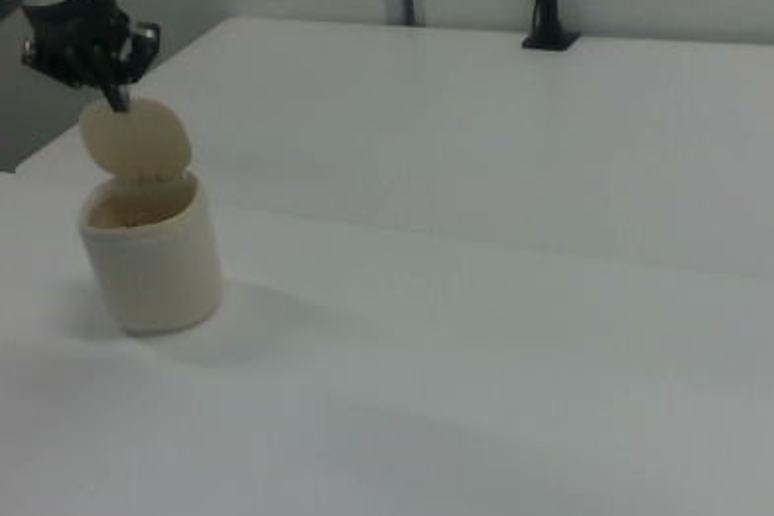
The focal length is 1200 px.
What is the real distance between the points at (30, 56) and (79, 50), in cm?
4.7
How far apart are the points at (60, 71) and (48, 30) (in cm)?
8.6
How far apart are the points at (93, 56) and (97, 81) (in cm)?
3.5
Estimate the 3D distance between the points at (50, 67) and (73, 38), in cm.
8.2
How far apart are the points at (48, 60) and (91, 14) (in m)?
0.10
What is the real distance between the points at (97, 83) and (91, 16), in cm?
10.9
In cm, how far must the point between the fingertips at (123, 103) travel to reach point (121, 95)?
2.2
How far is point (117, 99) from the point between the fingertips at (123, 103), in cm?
2.3
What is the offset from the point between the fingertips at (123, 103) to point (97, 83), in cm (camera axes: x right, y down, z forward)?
-1.4, -1.1, -4.5
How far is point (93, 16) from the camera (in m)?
1.01
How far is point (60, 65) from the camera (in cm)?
109.4
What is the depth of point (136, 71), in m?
1.09
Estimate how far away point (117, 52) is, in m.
1.07
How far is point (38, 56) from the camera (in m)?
1.08
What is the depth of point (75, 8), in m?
0.99
